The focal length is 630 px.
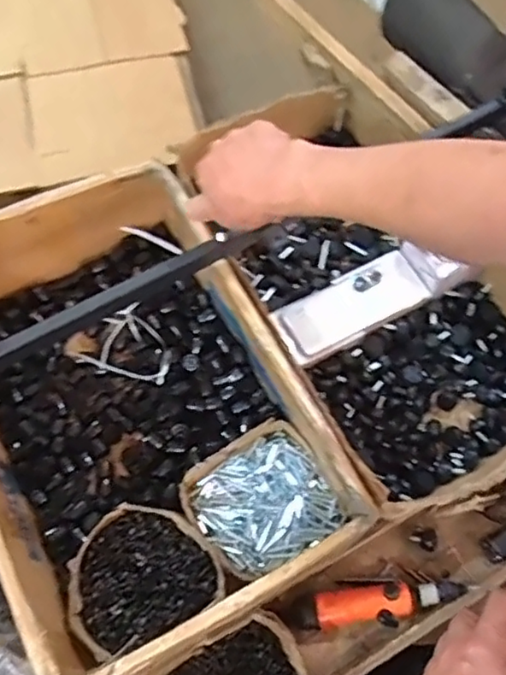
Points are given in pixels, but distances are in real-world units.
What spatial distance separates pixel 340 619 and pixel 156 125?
1456 mm

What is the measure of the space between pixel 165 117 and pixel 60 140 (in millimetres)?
301

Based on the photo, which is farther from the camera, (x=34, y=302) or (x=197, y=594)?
(x=34, y=302)

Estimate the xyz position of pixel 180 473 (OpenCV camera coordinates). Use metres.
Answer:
(-0.085, 0.162, 0.748)

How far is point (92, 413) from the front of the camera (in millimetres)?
828

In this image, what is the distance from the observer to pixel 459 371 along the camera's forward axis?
2.734 feet

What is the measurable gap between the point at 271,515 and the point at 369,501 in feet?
0.447

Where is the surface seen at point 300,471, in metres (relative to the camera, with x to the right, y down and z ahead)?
(0.056, 0.158, 0.736)

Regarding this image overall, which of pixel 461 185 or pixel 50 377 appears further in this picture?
pixel 50 377

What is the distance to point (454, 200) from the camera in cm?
41.9

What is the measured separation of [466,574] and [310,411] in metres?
0.340

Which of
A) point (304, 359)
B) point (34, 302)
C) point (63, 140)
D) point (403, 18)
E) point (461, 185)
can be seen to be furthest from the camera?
point (63, 140)

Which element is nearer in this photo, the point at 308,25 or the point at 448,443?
the point at 448,443

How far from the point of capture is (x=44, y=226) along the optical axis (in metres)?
0.782

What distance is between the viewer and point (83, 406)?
831 mm

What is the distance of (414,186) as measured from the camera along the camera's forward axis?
1.422 feet

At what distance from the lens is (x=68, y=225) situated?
2.637 ft

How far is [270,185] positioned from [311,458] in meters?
0.344

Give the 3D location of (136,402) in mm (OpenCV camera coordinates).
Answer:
(-150, 84, 817)

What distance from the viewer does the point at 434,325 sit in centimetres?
83.9

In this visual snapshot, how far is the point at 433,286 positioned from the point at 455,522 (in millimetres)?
318

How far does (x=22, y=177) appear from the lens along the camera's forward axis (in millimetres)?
1754

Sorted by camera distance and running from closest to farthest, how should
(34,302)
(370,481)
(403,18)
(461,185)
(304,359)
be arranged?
(461,185) < (370,481) < (304,359) < (34,302) < (403,18)
